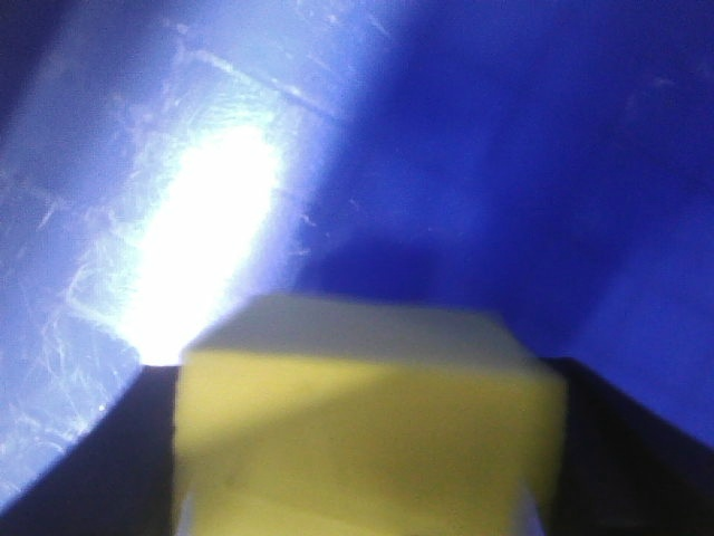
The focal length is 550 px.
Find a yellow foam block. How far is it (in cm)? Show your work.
Position in the image: (333, 418)
Edges: (175, 415), (562, 415)
Apparent size = 562 - 175 = 387 px
Actual size ≈ 5.7 cm
Depth = focal length · actual size / apparent size = 550 · 5.7 / 387 = 8.1 cm
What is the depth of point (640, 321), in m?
0.186
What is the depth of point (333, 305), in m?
0.148
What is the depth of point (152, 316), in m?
0.177
